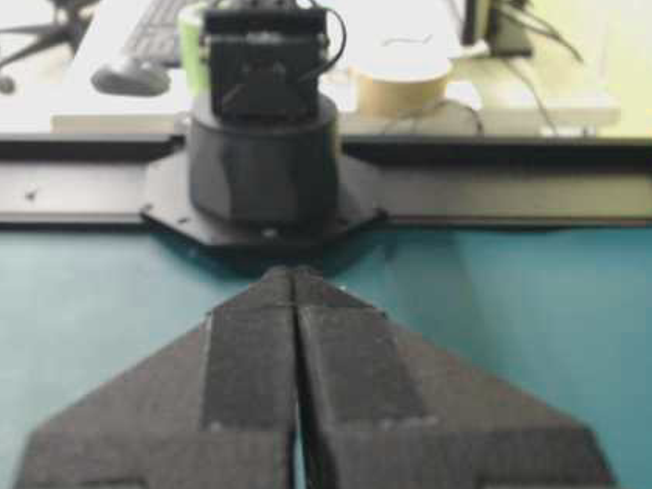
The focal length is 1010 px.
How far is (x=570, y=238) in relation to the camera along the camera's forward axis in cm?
67.1

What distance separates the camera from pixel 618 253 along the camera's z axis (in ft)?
2.14

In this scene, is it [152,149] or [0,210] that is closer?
[0,210]

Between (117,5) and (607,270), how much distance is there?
2.625 ft

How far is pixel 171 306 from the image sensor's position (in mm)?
586

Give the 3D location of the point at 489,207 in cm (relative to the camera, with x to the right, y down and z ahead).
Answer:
(11.3, -2.6, 70.6)

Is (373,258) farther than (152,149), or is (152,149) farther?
(152,149)

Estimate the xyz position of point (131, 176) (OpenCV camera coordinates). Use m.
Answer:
(-0.145, -0.051, 0.746)

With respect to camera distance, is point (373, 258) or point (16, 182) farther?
point (16, 182)

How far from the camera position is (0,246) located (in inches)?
25.51

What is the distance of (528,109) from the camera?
3.148ft

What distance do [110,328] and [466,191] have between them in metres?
0.29

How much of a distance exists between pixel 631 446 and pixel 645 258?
19.2cm

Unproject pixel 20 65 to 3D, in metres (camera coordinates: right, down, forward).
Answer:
(-0.909, -0.533, 2.979)

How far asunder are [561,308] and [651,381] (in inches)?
3.06

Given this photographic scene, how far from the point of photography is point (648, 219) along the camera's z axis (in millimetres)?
689

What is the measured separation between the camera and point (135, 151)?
0.78 meters

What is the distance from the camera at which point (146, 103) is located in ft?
3.10

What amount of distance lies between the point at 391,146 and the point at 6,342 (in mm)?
342

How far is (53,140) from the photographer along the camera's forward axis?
76.9 cm
